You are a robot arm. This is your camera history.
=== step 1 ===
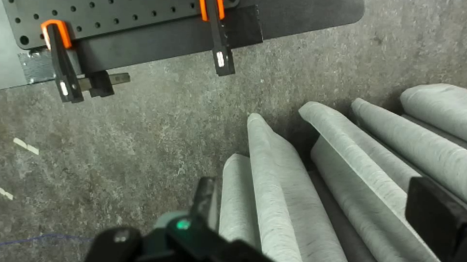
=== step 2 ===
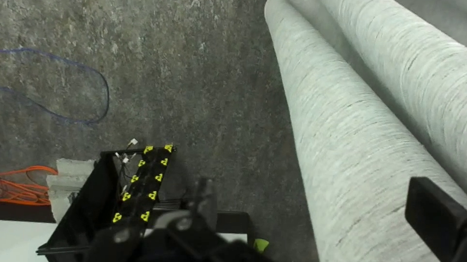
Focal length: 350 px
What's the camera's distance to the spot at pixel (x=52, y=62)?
about 5.1 feet
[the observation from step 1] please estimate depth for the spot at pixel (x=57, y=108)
about 5.3 feet
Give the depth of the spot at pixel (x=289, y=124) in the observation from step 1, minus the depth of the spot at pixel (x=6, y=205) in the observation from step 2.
-1.1 feet
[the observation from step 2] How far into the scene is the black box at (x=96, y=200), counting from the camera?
about 5.0 feet
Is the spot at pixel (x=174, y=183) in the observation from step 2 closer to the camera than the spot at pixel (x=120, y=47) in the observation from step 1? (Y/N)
N
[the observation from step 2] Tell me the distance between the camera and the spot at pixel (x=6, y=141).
about 5.7 feet
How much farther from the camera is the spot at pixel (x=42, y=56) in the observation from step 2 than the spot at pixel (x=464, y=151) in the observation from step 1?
2.4 feet
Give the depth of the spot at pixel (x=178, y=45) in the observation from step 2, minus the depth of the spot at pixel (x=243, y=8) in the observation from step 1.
3.3 feet
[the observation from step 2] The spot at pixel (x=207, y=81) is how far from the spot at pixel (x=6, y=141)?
about 3.4 feet
